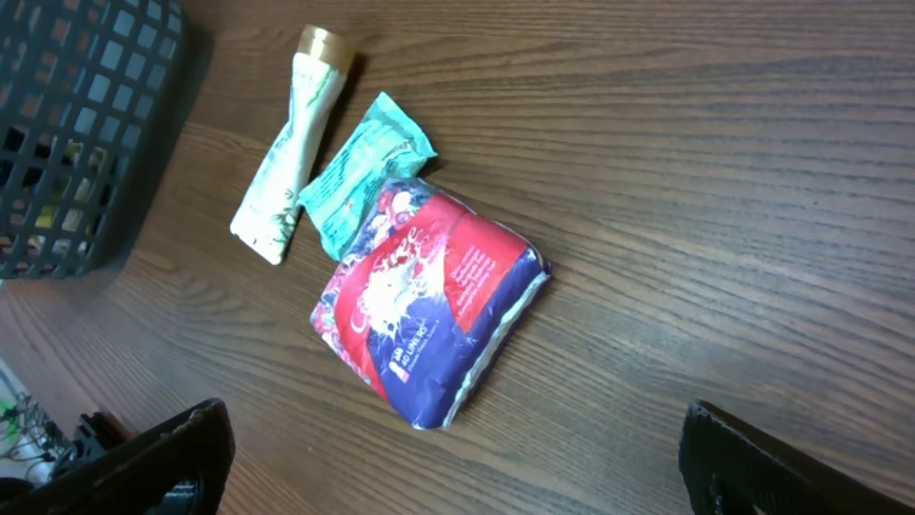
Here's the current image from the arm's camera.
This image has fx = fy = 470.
**Question:** When the tube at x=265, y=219 is moved to the purple package, does it go right or left in the photo?
A. right B. left
**Answer:** A

**Question:** Judging by depth from the camera, is the purple package farther or closer than the tube?
A. farther B. closer
**Answer:** B

